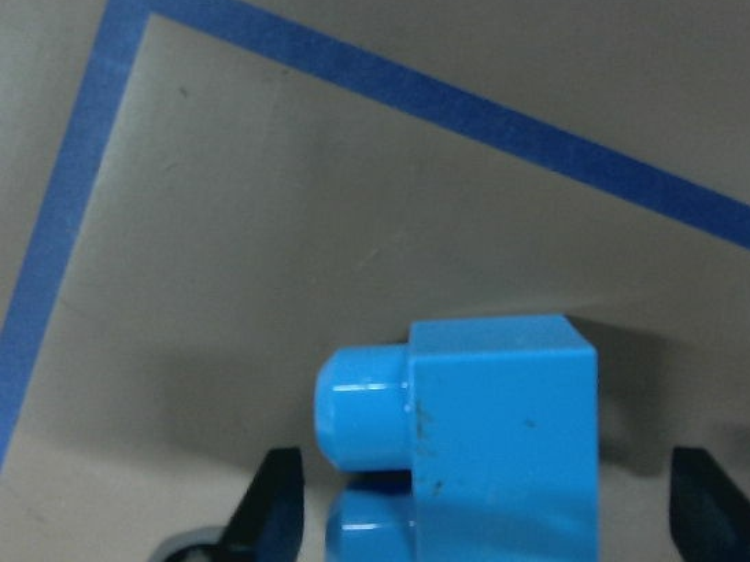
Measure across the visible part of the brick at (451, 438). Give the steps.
Actual size ≈ 5.5 cm
Opposite edges: (317, 438), (598, 438)
Size in pixels = 598 − 317 = 281 px
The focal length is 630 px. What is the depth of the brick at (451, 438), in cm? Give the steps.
Depth = focal length × actual size ÷ size in pixels = 630 × 5.5 ÷ 281 = 12.3 cm
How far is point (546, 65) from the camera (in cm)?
14.9
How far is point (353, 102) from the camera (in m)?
0.147
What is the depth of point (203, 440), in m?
0.154
